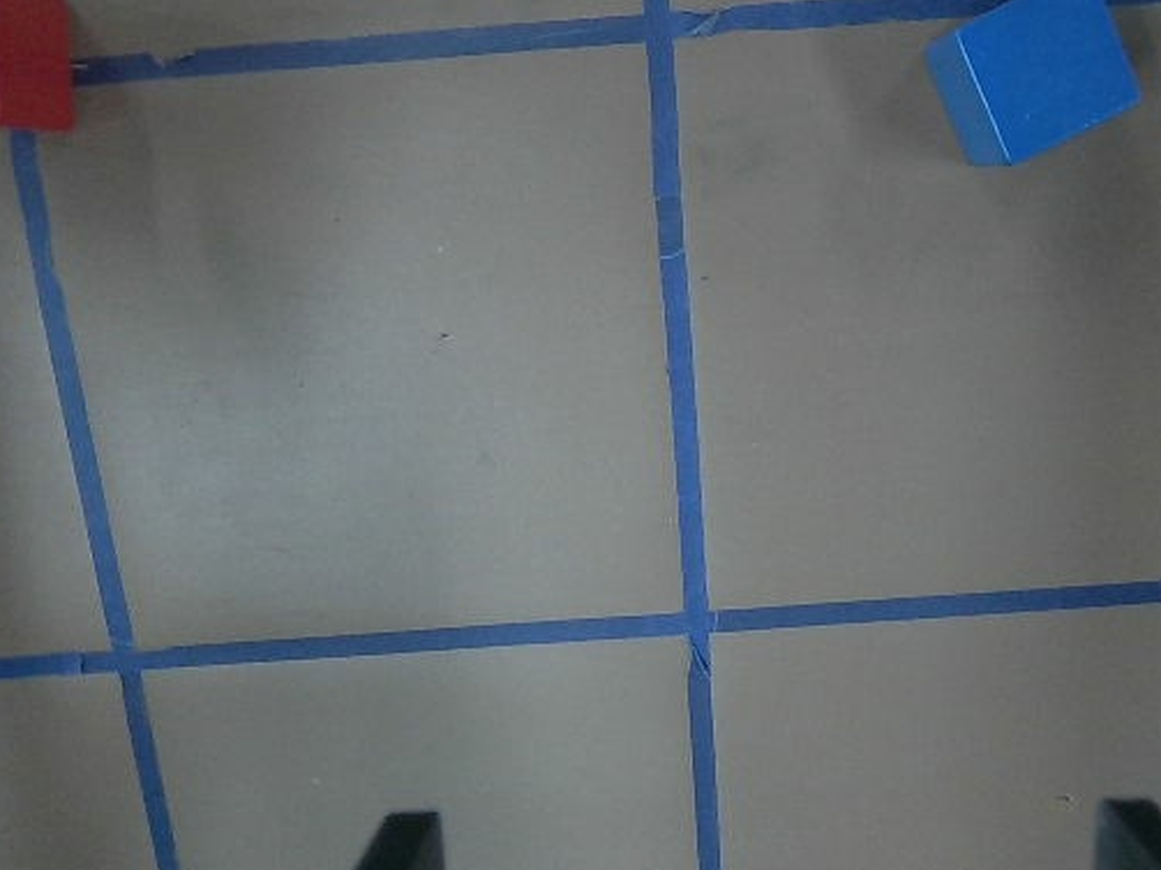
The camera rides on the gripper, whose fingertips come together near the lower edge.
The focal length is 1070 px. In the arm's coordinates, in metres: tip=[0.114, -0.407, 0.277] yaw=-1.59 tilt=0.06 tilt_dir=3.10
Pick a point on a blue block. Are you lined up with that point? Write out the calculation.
Blue block: pixel (1035, 72)
Where the gripper would land: (714, 466)
Offset right in the image ≈ 0.107 m
Offset up in the image ≈ 0.142 m
Image right, in the arm's axes = (cos(yaw), sin(yaw)) = (cos(-1.59), sin(-1.59)) = (-0.019, -1.000)
Image up, in the arm's axes = (-sin(yaw), cos(yaw)) = (1.000, -0.019)
Move = offset right × image right + offset up × image up = 0.107 × (-0.019, -1.000) + 0.142 × (1.000, -0.019) = (0.140, -0.110) m
New position = tip + move = (0.114, -0.407) + (0.140, -0.110) = (0.254, -0.517) m
Length of the move = √(0.140² + (-0.110)²) = 0.178 m
Lined up (within 0.02 m)? 0.178 ≥ 0.02, so no
